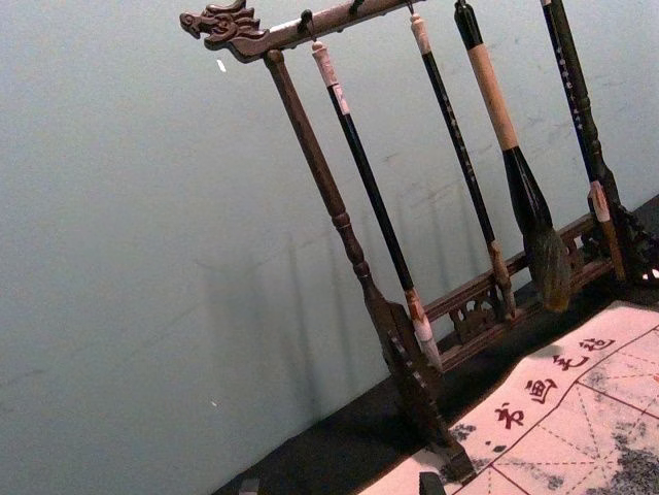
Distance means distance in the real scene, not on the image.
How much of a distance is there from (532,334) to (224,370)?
0.877 ft

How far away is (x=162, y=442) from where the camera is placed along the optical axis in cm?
36.6

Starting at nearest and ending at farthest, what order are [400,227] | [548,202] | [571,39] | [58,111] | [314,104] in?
[571,39], [58,111], [314,104], [400,227], [548,202]

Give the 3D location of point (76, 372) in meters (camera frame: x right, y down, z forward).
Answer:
(-0.214, 0.110, 0.338)

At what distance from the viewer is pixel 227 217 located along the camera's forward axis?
36.6 cm

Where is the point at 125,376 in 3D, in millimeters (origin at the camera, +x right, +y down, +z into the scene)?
(-180, 118, 351)

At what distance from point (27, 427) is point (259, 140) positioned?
309 mm

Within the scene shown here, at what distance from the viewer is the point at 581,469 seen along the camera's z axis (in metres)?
0.205

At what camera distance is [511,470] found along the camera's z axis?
0.730ft

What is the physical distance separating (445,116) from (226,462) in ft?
1.200

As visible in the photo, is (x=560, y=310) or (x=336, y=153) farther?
(x=336, y=153)

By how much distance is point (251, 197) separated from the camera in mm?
371

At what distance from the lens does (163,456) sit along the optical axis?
36.7 cm

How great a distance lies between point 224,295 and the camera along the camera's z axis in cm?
37.2

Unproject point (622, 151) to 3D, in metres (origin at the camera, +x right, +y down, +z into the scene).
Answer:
(0.377, -0.117, 0.519)

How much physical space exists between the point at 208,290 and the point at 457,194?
0.912 ft

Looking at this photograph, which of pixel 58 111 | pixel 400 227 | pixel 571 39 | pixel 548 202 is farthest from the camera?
pixel 548 202

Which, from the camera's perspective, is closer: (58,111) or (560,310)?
(560,310)

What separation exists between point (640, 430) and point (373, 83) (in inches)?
13.30

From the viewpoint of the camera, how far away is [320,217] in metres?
0.396

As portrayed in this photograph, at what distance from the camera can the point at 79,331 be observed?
336 mm

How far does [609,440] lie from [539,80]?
39.7 cm

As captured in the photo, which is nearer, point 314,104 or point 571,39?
point 571,39
